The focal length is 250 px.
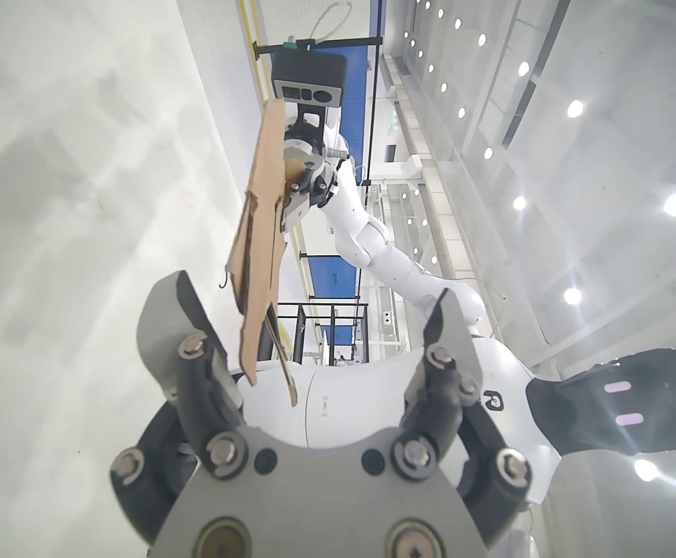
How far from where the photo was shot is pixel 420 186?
6.017 metres

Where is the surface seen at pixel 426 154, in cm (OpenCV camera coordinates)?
(241.0, -299.6, 574.1)

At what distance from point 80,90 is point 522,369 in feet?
2.490

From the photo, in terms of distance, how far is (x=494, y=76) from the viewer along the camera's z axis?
13.002ft

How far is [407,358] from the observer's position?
1.723 feet

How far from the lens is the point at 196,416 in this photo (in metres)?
0.067

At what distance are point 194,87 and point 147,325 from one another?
0.528m

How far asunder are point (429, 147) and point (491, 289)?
3.532 m

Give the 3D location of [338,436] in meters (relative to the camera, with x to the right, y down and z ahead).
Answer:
(0.030, 0.294, 0.480)

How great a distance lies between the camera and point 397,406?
0.462 m

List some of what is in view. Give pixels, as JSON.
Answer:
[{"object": "carton", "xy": [261, 227]}]

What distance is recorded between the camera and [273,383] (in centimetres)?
57.3

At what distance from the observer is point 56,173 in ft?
0.701

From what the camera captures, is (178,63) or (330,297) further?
(330,297)

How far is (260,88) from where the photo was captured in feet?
8.120

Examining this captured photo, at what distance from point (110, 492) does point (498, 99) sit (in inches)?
234.32

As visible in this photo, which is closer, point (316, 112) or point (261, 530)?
point (261, 530)

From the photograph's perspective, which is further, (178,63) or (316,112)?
(178,63)
